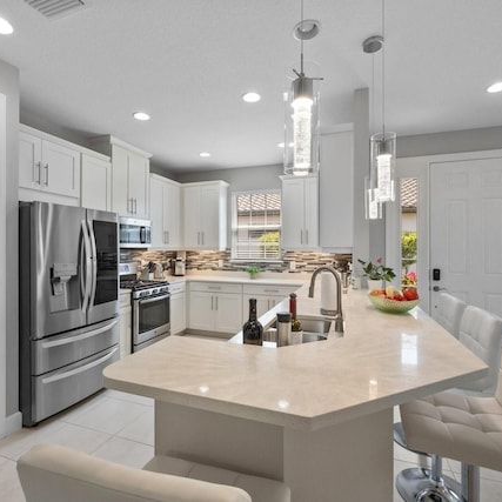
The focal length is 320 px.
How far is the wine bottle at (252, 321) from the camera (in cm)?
151.7
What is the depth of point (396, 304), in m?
2.025
